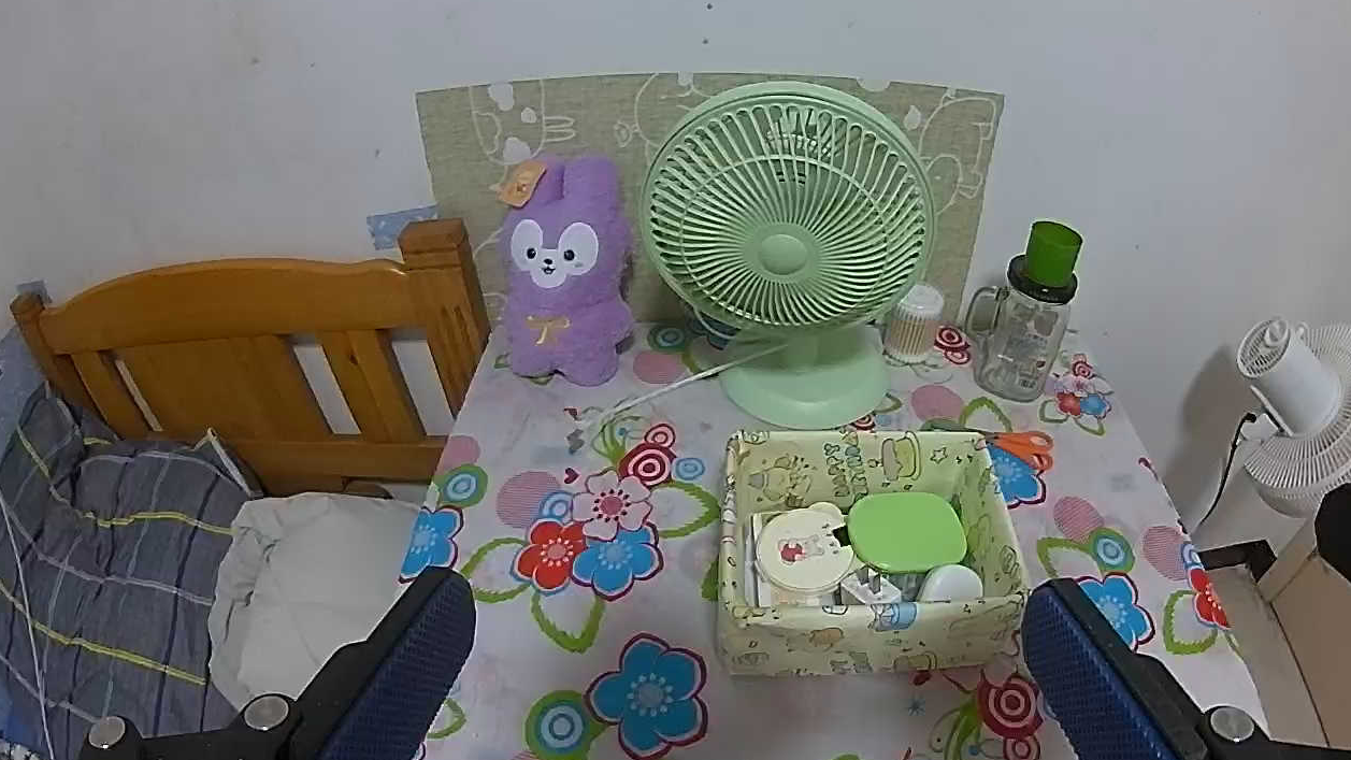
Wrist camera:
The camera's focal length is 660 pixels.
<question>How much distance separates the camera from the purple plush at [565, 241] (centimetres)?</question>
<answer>60.2</answer>
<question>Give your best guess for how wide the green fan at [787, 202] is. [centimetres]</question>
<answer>21.2</answer>
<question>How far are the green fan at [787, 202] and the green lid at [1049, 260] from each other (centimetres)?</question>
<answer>28.7</answer>
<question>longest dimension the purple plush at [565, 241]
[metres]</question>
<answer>0.214</answer>
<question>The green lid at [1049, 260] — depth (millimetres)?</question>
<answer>559</answer>
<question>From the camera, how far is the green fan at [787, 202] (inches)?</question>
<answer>16.8</answer>
